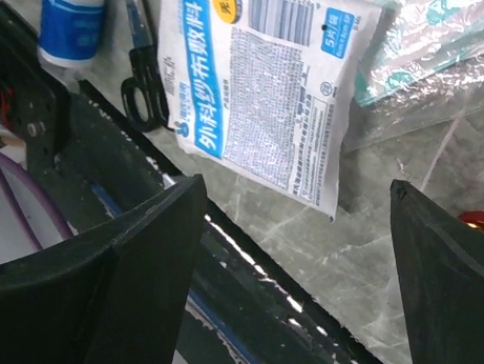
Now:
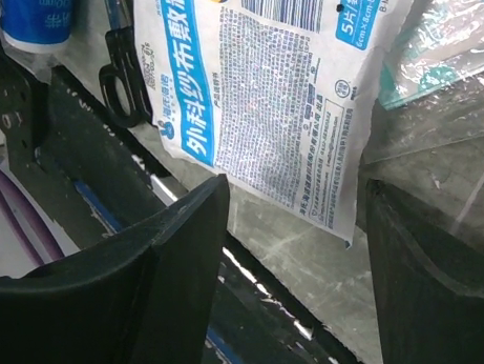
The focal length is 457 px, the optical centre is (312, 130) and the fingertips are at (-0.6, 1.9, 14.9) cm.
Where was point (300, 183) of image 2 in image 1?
[293, 168]
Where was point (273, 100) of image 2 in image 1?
[272, 100]
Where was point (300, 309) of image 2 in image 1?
[293, 285]
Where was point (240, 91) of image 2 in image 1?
[246, 94]
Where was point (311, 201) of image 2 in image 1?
[302, 183]
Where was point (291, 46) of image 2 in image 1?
[287, 57]
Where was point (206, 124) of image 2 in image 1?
[216, 123]
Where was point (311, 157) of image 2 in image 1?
[302, 145]
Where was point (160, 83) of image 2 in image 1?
[178, 90]
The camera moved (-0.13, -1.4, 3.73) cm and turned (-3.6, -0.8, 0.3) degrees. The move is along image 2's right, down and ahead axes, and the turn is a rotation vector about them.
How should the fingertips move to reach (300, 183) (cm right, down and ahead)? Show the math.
Match in image 1: (293, 168)
Lens distortion: small
Without the rotation = (293, 168) rotated by (3.6, 0.8, -0.3) degrees = (300, 139)
Parallax in y = 139 - 183 = -44 px
Pixels from centre = 139 - 130 = 9 px
Depth = (focal length * move down - pixels from centre * move ahead) / parallax = (457 * (-1.4) - 9 * 3.73) / (-44) = (-639.8 - 33.57) / (-44) = -673.37 / (-44) = 15.3 cm
Right of the camera = (x - centre x) * depth / focal length = (300 - 312) * 15.3 / 457 = -0.4 cm
Down from the camera = (y - centre y) * depth / focal length = (183 - 130) * 15.3 / 457 = 1.8 cm
From the fingertips = (right, down, depth) - fingertips = (-0.4, 1.8, 15.3) - (-0.6, 1.9, 14.9) = (0.2, -0.1, 0.4) cm
Between the fingers? yes
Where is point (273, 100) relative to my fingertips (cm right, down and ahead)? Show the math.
Match in image 1: (272, 100)
Lens distortion: small
Without the rotation = (272, 100) rotated by (3.6, 0.8, -0.3) degrees = (278, 71)
Parallax in y = 71 - 100 = -29 px
Pixels from centre = 71 - 130 = -59 px
Depth = (focal length * move down - pixels from centre * move ahead) / parallax = (457 * (-1.4) - (-59) * 3.73) / (-29) = (-639.8 - (-220.07)) / (-29) = -419.73 / (-29) = 14.5 cm
Right of the camera = (x - centre x) * depth / focal length = (273 - 312) * 14.5 / 457 = -1.2 cm
Down from the camera = (y - centre y) * depth / focal length = (100 - 130) * 14.5 / 457 = -1.0 cm
From the fingertips = (right, down, depth) - fingertips = (-1.2, -1.0, 14.5) - (-0.6, 1.9, 14.9) = (-0.6, -2.9, -0.4) cm
Between the fingers? no
